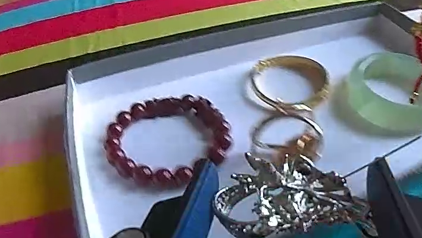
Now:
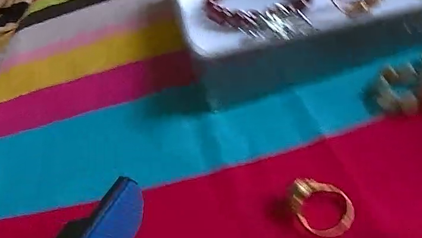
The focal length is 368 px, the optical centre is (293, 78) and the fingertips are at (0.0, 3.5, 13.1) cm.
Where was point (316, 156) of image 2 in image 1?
out of view
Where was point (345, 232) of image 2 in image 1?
out of view
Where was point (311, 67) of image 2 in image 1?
out of view
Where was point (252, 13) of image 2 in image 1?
[157, 170]
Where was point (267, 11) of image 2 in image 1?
[175, 168]
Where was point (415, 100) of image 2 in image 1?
out of view
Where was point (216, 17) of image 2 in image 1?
[118, 166]
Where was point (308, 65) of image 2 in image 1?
out of view
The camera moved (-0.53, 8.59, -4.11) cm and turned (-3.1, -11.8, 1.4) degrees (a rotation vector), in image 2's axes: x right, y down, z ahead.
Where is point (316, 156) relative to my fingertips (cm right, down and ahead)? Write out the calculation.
In image 1: out of view, so can't triangulate
Depth by eye ≈ 16.1 cm
Right of the camera = (x - centre x) · depth / focal length = (316 - 293) · 16.1 / 368 = 1.0 cm
Down from the camera = (y - centre y) · depth / focal length = (156 - 78) · 16.1 / 368 = 3.4 cm
Offset = (right, down, depth) - fingertips = (1.0, 3.4, 16.1) - (0.0, 3.5, 13.1) = (1.0, -0.1, 3.0) cm
If I closed now, would that point be between the fingertips? no
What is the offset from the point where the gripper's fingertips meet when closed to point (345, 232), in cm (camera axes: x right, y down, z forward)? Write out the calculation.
In image 1: out of view, so can't triangulate
Depth by eye ≈ 13.0 cm
Right of the camera ≈ 2.0 cm
Down from the camera ≈ 5.8 cm
Offset = (right, down, depth) - fingertips = (2.0, 5.8, 13.0) - (0.0, 3.5, 13.1) = (2.0, 2.3, -0.1) cm
If I closed now, would that point be between the fingertips? no
